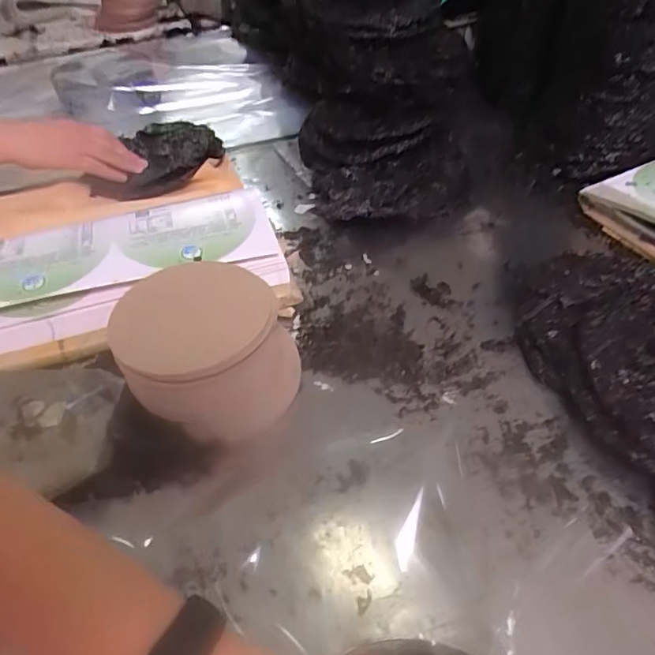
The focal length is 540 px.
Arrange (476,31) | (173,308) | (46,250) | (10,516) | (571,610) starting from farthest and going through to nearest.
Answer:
(476,31) → (46,250) → (173,308) → (571,610) → (10,516)

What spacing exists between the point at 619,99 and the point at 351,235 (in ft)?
1.220

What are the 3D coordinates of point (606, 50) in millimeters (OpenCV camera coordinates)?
(337, -335, 649)

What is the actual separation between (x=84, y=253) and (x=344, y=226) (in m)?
0.304

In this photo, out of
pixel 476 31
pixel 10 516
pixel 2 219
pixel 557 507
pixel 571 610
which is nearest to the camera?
pixel 10 516

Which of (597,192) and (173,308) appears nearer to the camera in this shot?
(173,308)

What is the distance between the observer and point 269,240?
585 mm

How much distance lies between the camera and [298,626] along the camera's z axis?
37.5cm

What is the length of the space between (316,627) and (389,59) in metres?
0.668

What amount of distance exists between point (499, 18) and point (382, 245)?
1.550 ft

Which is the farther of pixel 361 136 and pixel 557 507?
pixel 361 136

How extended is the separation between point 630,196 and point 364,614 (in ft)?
1.787

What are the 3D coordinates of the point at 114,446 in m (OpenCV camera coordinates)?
(-0.183, 0.102, 0.460)

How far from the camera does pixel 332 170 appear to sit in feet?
2.338

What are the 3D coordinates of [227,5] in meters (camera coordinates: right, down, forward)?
(-0.241, -0.775, 1.295)

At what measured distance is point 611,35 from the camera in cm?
63.6

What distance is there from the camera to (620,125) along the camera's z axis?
67.7 cm

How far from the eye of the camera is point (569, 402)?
1.596ft

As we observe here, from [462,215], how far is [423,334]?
0.225 meters

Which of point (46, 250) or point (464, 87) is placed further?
point (464, 87)

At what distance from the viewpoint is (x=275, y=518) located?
0.433 meters

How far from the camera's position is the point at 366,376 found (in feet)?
1.733

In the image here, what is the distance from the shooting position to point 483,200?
2.374 ft
